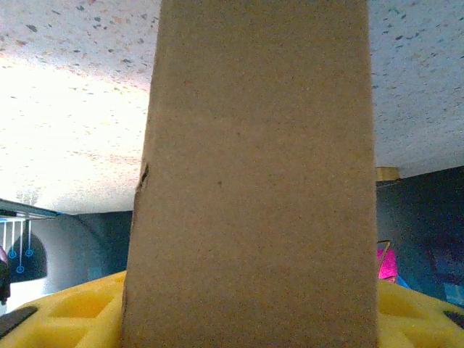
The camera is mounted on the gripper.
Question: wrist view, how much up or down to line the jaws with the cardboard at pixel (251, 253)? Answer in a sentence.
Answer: To bring the jaws onto the cardboard at pixel (251, 253) vertically in the wrist view, the gripper should travel 3.6 cm up.

